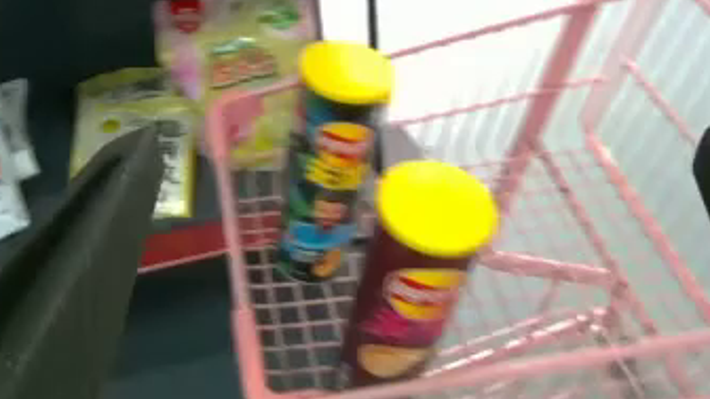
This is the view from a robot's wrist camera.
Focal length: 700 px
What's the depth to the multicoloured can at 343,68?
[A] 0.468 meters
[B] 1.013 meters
A
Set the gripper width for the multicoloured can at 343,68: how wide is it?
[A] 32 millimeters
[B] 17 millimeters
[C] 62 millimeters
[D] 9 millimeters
C
